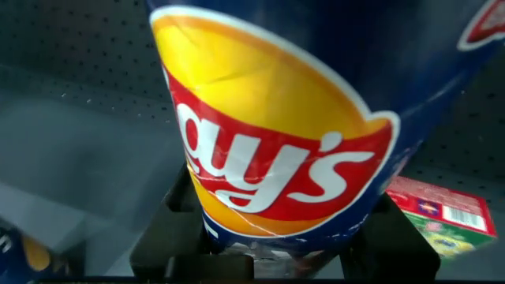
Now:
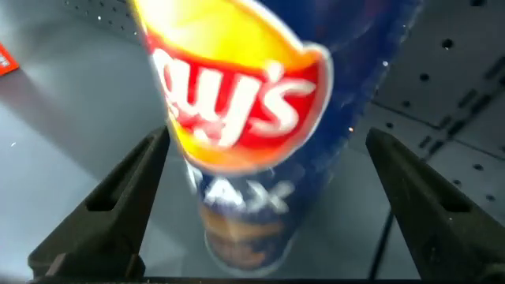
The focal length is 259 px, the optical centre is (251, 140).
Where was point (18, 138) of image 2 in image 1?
out of view
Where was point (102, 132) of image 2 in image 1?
[40, 167]
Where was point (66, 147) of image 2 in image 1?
[13, 183]
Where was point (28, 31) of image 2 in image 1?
out of view
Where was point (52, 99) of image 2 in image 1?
out of view
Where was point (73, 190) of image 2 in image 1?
[27, 208]
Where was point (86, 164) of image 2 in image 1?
[33, 190]
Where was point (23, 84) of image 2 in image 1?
out of view
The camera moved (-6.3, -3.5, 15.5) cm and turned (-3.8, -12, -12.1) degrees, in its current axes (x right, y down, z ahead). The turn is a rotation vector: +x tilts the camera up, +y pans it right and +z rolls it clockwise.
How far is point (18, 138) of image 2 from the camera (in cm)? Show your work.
Same point in image 1: out of view, so can't triangulate
Depth ≈ 27.2 cm
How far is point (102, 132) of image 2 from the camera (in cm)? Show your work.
Same point in image 1: (40, 167)
Lens distortion: small
Corrected for the turn = (40, 167) rotated by (3.8, 12, 12.1) degrees = (119, 114)
Disparity in y = 114 - 132 = -18 px
Pixels from centre = 114 - 140 = -26 px
Depth = (focal length * move down - pixels from centre * move ahead) / disparity = (259 * (-3.5) - (-26) * 15.5) / (-18) = (-906.5 - (-403)) / (-18) = -503.5 / (-18) = 28.0 cm
